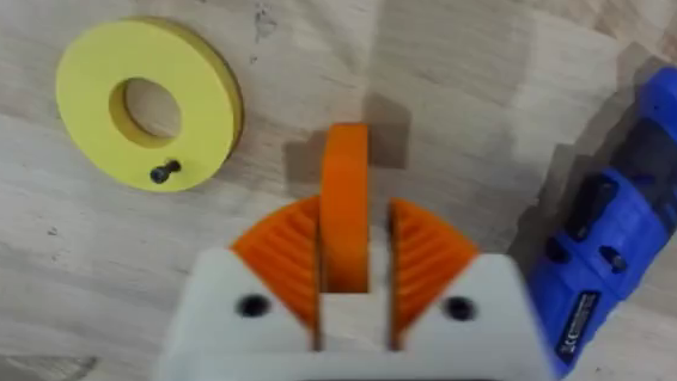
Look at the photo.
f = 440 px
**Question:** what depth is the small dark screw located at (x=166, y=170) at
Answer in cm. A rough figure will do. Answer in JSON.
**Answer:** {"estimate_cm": 22}

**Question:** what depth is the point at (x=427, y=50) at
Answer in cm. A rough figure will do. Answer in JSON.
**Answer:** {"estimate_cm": 21}

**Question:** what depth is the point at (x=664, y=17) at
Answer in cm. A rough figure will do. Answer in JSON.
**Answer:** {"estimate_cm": 20}

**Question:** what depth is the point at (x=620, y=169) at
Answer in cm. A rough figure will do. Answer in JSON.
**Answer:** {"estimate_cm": 21}

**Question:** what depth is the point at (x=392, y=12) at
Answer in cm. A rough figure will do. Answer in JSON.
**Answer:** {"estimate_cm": 21}

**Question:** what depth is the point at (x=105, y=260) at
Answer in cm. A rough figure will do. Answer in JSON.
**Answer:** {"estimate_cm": 29}

